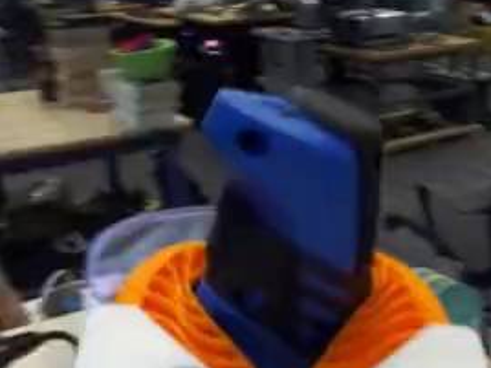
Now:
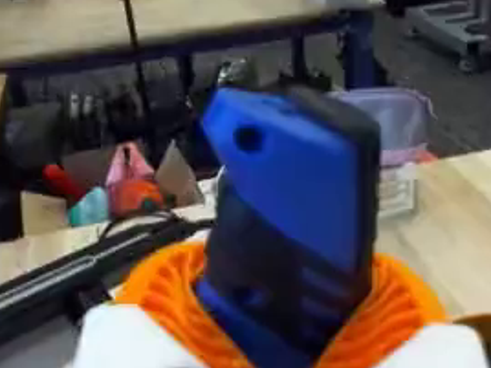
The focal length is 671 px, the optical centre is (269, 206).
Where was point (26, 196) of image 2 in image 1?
out of view
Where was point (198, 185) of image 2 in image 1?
[22, 307]
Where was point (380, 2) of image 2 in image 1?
[187, 123]
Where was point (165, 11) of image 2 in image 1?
out of view
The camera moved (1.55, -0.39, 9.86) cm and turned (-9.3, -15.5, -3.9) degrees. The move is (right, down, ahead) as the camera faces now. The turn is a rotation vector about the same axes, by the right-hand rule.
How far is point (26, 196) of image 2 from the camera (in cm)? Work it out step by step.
Match in image 1: out of view, so can't triangulate
Depth by eye ≈ 111.6 cm
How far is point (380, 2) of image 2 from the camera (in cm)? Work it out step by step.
Match in image 1: (187, 123)
Lens distortion: small
Corrected for the turn = (187, 123) rotated by (9.3, 15.5, 3.9) degrees = (380, 9)
Disparity in y = 9 - 2 = 7 px, too small to triangulate
Depth by eye ≈ 244.6 cm
